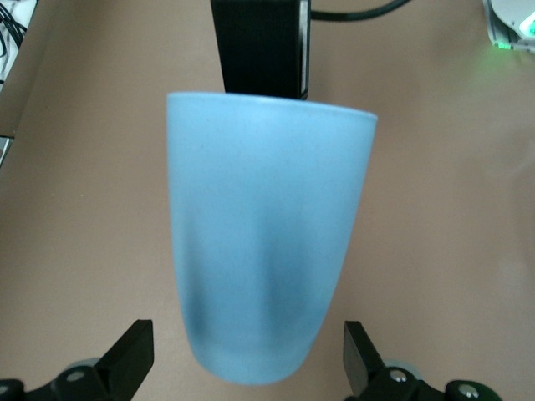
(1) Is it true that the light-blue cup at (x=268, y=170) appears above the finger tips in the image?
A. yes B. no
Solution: A.
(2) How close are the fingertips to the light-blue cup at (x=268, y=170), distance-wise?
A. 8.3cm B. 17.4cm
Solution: A.
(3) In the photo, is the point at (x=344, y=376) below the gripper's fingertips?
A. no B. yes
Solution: B.
